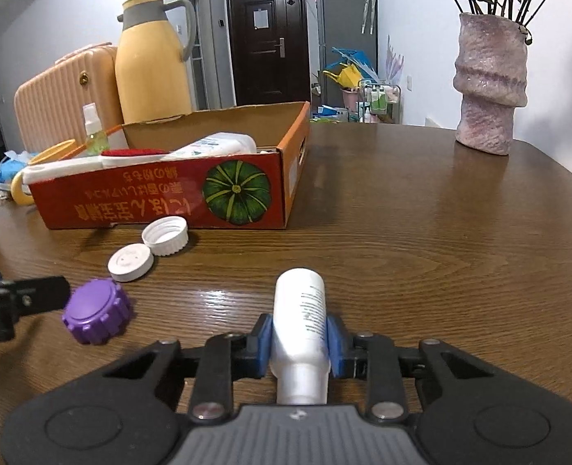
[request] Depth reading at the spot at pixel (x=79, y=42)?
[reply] about 210.1 cm
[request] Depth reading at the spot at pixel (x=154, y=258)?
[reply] about 24.1 cm
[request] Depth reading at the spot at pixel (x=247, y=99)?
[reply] about 433.1 cm
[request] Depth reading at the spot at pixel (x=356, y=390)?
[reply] about 13.7 cm
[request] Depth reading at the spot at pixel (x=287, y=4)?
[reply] about 345.3 cm
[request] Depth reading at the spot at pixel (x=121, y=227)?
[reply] about 29.2 cm
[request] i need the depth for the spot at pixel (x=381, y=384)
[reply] about 7.0 cm
